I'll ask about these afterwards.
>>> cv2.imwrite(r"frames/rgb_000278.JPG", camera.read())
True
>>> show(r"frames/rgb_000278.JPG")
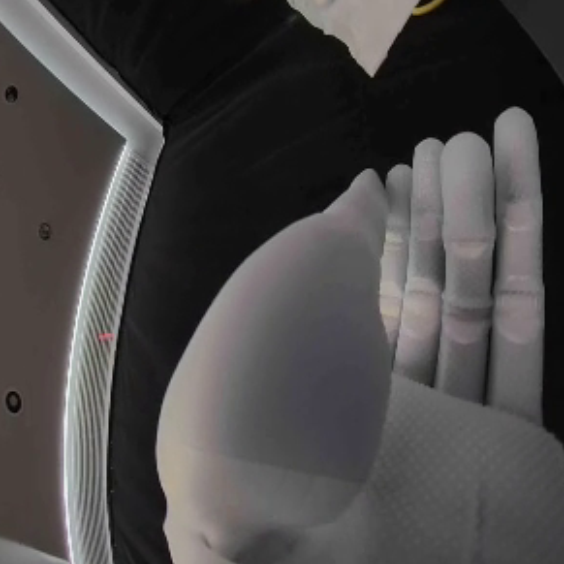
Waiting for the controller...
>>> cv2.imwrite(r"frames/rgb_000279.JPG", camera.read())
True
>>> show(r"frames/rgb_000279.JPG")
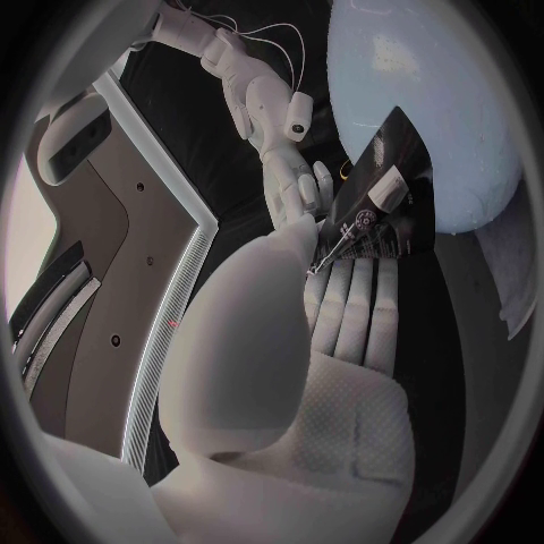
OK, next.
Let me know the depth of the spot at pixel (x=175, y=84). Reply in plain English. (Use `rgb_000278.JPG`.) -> Somewhere near 1236 millimetres.
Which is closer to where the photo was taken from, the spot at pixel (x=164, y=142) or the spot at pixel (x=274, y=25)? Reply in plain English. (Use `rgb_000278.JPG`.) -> The spot at pixel (x=274, y=25).
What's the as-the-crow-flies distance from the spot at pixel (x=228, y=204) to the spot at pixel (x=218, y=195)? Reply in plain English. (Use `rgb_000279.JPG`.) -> Roughly 132 millimetres in a straight line.
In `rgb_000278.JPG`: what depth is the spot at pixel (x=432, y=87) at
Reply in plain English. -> Somewhere near 560 millimetres.
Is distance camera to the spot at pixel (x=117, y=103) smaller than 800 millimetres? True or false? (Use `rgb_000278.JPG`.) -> False.
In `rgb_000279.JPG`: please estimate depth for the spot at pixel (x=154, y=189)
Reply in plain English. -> Depth: 1053 millimetres.
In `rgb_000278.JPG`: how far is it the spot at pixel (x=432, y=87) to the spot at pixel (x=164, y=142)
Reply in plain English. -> They're about 1460 millimetres apart.
